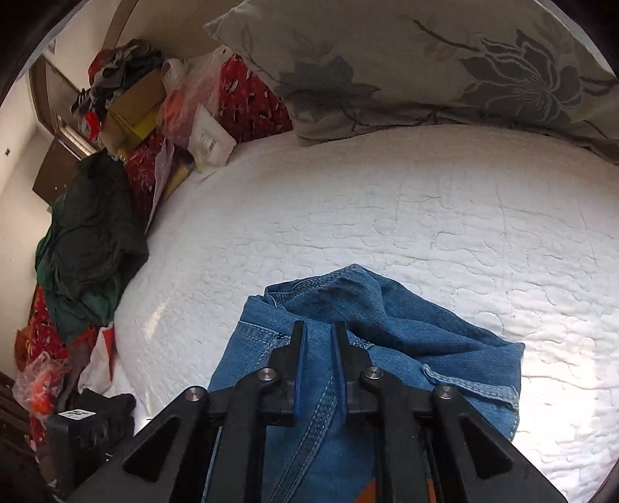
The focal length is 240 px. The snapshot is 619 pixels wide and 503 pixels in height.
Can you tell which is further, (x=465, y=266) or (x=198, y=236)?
(x=198, y=236)

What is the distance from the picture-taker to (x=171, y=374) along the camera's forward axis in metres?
0.249

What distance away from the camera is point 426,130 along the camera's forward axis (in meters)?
0.238

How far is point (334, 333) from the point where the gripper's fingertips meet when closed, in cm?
2.0

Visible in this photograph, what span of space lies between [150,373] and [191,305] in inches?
5.75

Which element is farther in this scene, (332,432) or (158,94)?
(158,94)

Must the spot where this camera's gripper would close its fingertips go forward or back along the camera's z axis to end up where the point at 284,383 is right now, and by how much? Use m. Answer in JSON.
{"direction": "back", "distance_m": 0.053}

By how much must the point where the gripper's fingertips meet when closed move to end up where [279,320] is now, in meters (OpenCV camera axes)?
(-0.023, -0.002, 0.016)

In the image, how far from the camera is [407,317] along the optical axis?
134 mm

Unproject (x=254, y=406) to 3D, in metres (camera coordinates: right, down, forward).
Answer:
(-0.018, 0.043, 0.061)

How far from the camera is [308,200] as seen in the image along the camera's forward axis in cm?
26.7

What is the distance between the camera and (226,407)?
0.064m

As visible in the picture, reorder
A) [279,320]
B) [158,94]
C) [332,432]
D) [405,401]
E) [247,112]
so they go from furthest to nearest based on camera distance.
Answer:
[158,94] → [247,112] → [279,320] → [332,432] → [405,401]

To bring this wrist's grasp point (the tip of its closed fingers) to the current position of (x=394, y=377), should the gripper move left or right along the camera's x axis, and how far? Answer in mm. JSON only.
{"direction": "right", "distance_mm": 27}

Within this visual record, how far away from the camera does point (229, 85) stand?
1.284ft

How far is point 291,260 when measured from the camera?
0.233 m

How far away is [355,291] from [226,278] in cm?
18.5

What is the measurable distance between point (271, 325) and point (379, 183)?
0.177 m

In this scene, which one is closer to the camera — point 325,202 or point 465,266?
point 465,266

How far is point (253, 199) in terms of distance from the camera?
1.088 ft

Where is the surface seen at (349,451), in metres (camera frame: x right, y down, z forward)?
(0.016, 0.084, 0.082)

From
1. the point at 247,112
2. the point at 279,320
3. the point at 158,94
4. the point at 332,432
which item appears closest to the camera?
the point at 332,432

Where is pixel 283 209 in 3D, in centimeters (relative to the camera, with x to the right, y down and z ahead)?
(-3.7, -6.6, 28.1)

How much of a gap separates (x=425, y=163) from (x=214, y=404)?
0.263 metres

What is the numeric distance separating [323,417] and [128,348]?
47.4 centimetres

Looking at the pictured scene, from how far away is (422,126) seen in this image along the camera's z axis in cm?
24.6

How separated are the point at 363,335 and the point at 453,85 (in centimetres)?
27.7
